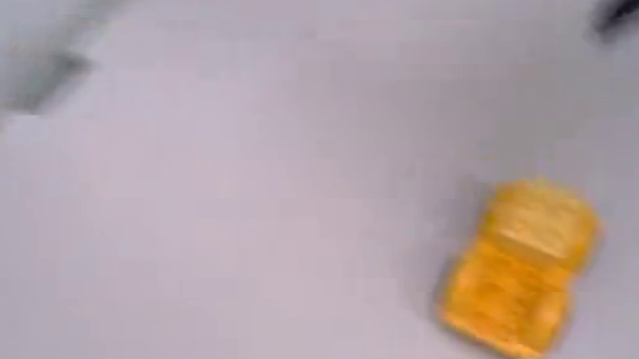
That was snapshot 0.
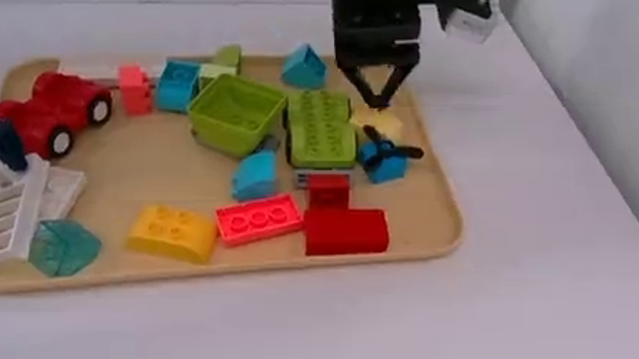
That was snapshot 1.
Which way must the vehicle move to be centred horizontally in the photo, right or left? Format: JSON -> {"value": "right"}
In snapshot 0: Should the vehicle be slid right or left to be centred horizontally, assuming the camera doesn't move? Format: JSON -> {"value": "left"}
